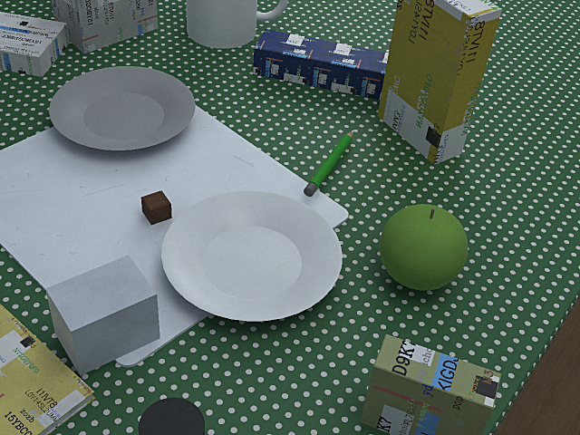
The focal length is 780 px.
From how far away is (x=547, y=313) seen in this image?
65.5 cm

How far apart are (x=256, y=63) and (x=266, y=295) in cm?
33.3

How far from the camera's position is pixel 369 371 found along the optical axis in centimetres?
60.0

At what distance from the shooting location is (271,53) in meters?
0.860

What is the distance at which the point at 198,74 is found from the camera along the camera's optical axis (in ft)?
2.876

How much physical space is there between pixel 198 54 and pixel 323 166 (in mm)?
247

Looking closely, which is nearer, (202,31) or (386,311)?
(386,311)

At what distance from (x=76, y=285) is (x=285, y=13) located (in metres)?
0.542

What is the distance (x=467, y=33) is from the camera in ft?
2.247

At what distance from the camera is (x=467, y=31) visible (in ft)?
2.245

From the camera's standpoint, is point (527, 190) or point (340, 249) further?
point (527, 190)

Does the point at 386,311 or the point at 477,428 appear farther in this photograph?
the point at 386,311

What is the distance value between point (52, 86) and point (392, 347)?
50.5 cm

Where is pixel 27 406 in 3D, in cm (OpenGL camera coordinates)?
(-18.4, -13.2, -54.8)

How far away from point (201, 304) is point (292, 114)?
293 mm

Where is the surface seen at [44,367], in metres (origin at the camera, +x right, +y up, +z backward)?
(-0.179, -0.110, -0.572)

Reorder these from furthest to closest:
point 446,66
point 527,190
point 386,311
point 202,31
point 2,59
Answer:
point 202,31 > point 2,59 > point 527,190 > point 446,66 > point 386,311

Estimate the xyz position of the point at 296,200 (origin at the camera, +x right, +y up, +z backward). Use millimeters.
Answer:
(6, 15, -706)

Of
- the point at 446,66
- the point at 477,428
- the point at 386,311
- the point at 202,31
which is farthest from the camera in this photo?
the point at 202,31

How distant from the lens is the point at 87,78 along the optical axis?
0.826 meters

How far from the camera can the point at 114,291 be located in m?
0.569

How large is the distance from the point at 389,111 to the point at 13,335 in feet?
1.434

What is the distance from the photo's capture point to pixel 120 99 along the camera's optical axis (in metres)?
0.821
